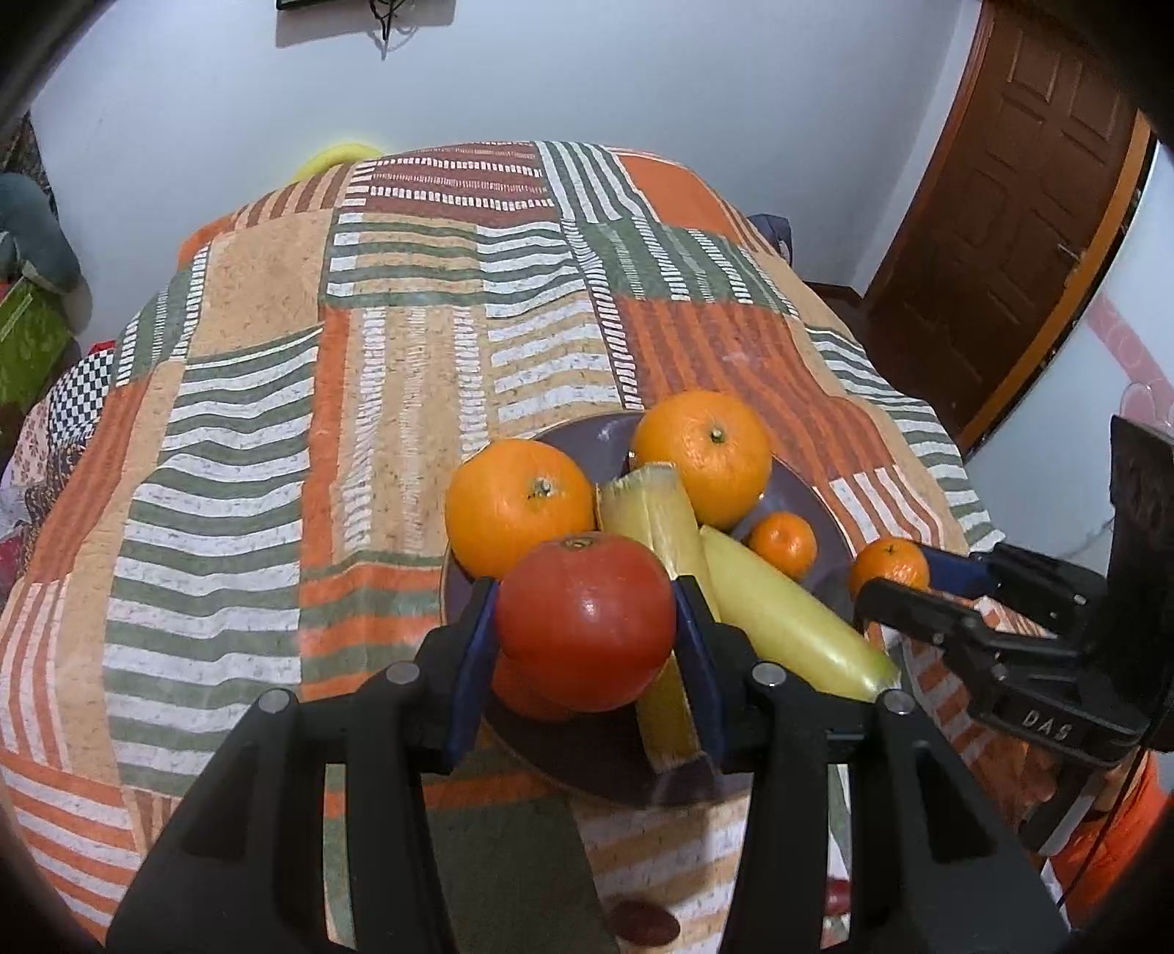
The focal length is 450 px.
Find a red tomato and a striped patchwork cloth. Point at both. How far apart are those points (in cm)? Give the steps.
Red tomato: at (585, 607), depth ≈ 9.2 cm
Striped patchwork cloth: at (242, 531), depth ≈ 18.6 cm
Gap across the image ≈ 18.3 cm
Depth gap = 18.6 - 9.2 = 9.4 cm
Distance = sqrt(gap across the image^2 + depth gap^2) = sqrt(18.3^2 + 9.4^2) = 20.6 cm
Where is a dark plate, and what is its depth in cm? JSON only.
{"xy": [593, 756], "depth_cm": 14.4}
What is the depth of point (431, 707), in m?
0.071
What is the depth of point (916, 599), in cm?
12.9
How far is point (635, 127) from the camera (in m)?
0.959
